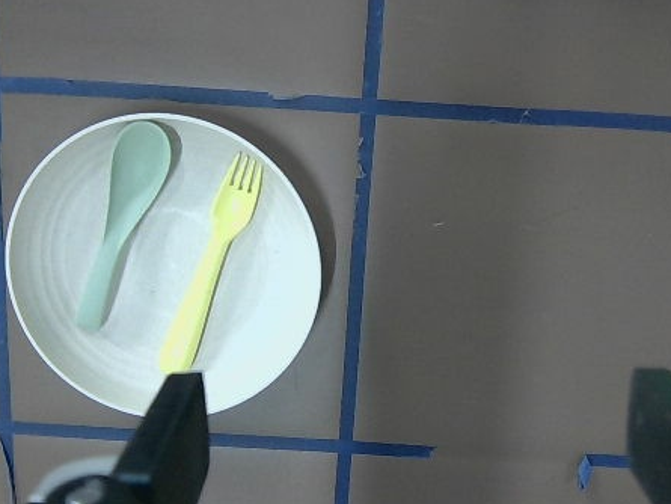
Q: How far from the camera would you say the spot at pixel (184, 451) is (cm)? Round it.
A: 13 centimetres.
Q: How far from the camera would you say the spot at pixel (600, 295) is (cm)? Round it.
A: 47 centimetres.
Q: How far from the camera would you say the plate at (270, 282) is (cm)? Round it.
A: 47 centimetres.
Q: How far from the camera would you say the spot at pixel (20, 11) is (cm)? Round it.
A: 44 centimetres.
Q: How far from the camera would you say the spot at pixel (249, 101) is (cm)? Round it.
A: 45 centimetres.
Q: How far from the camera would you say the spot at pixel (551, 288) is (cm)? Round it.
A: 47 centimetres.
